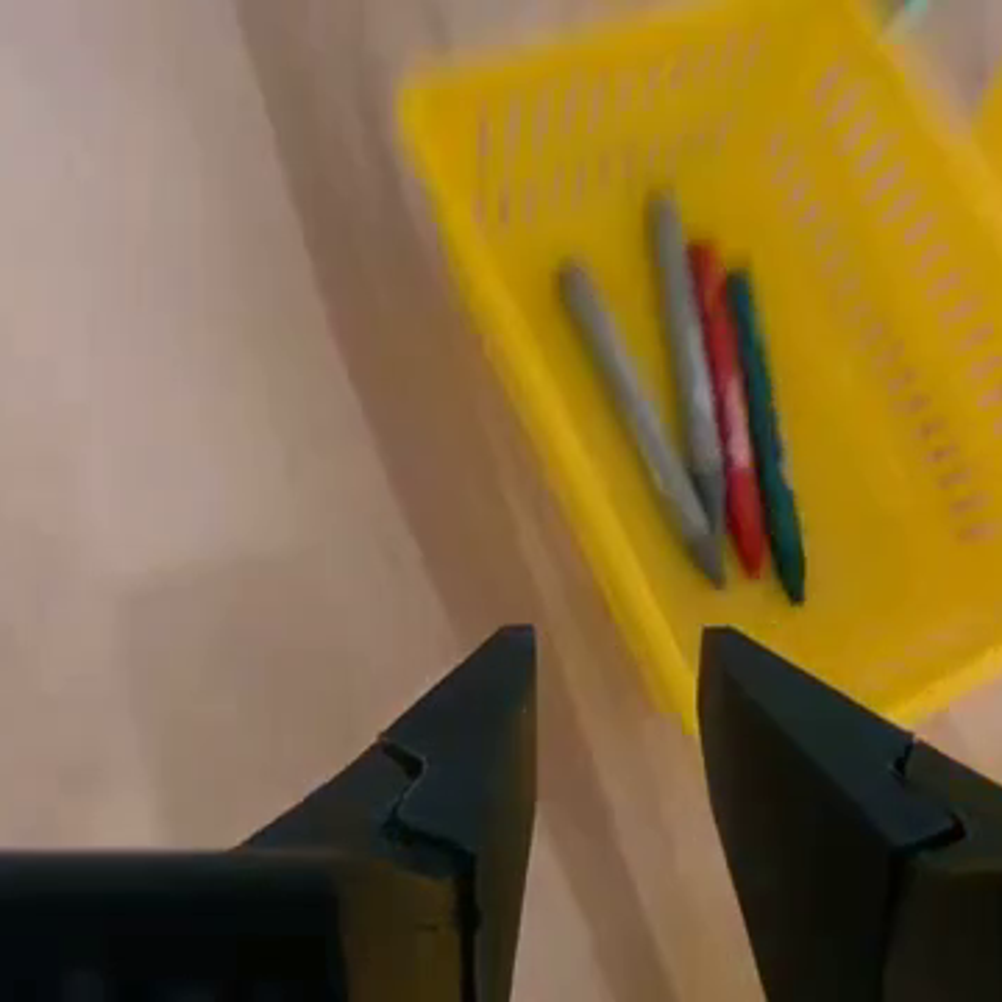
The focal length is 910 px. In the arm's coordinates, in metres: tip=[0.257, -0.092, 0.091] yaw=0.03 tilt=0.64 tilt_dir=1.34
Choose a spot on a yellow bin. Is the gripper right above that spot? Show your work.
Yellow bin: at (983, 530)
Going straight down, the gripper lands at: (507, 699)
Gap right in the image: about 0.106 m
Gap up in the image: about 0.038 m
Image right, in the arm's axes = (cos(yaw), sin(yaw)) = (cos(0.03), sin(0.03)) = (1.000, 0.030)
Image up, in the arm's axes = (-sin(yaw), cos(yaw)) = (-0.030, 1.000)
Move = gap right * image right + gap up * image up = 0.106 * (1.000, 0.030) + 0.038 * (-0.030, 1.000) = (0.105, 0.041) m
Target = tip + move = (0.257, -0.092) + (0.105, 0.041) = (0.362, -0.051) m
Length of the move = sqrt(0.105^2 + 0.041^2) = 0.113 m
Lined up (within 0.02 m)? 0.113 >= 0.02, so no
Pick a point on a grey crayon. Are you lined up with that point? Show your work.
Grey crayon: at (594, 321)
Going straight down, the gripper lands at: (507, 699)
Gap right in the image: about 0.019 m
Gap up in the image: about 0.090 m
Image right, in the arm's axes = (cos(yaw), sin(yaw)) = (cos(0.03), sin(0.03)) = (1.000, 0.030)
Image up, in the arm's axes = (-sin(yaw), cos(yaw)) = (-0.030, 1.000)
Move = gap right * image right + gap up * image up = 0.019 * (1.000, 0.030) + 0.090 * (-0.030, 1.000) = (0.016, 0.091) m
Target = tip + move = (0.257, -0.092) + (0.016, 0.091) = (0.273, -0.001) m
Length of the move = sqrt(0.016^2 + 0.091^2) = 0.092 m
Lined up (within 0.02 m)? 0.092 >= 0.02, so no
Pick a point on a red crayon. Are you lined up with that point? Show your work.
Red crayon: at (705, 263)
Going straight down, the gripper lands at: (507, 699)
Gap right in the image: about 0.048 m
Gap up in the image: about 0.110 m
Image right, in the arm's axes = (cos(yaw), sin(yaw)) = (cos(0.03), sin(0.03)) = (1.000, 0.030)
Image up, in the arm's axes = (-sin(yaw), cos(yaw)) = (-0.030, 1.000)
Move = gap right * image right + gap up * image up = 0.048 * (1.000, 0.030) + 0.110 * (-0.030, 1.000) = (0.045, 0.111) m
Target = tip + move = (0.257, -0.092) + (0.045, 0.111) = (0.302, 0.019) m
Length of the move = sqrt(0.045^2 + 0.111^2) = 0.120 m
Lined up (within 0.02 m)? 0.120 >= 0.02, so no
